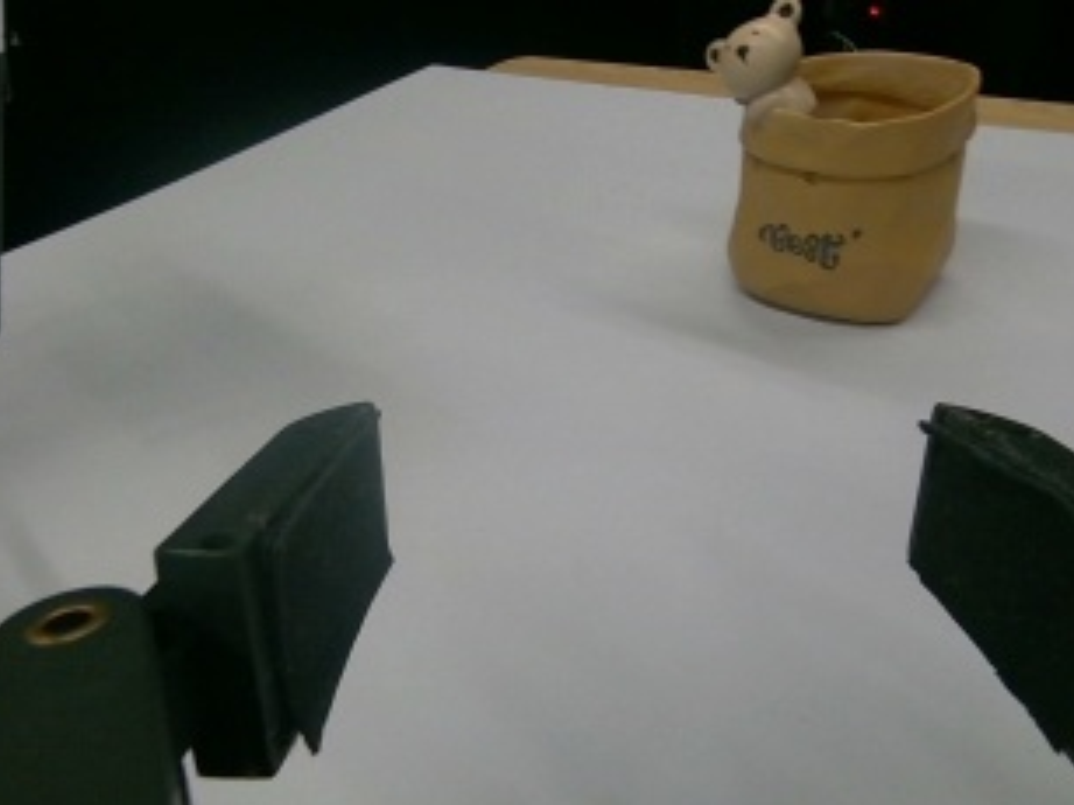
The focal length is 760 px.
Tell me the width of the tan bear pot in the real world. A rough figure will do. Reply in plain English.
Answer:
Maybe 7 centimeters.
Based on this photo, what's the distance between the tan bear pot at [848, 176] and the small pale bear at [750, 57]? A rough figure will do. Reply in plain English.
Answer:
The distance is about 5 centimeters.
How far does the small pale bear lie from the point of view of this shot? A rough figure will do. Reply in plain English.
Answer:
Close to 25 centimeters.
